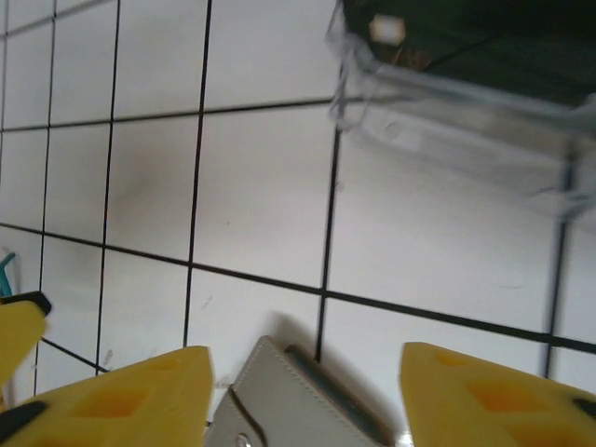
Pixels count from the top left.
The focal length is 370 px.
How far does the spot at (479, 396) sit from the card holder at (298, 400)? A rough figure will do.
It comes to 13 cm.

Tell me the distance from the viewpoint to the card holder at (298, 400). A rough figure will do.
That's 19 cm.

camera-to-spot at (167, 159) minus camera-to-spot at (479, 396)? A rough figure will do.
Around 19 cm deeper.

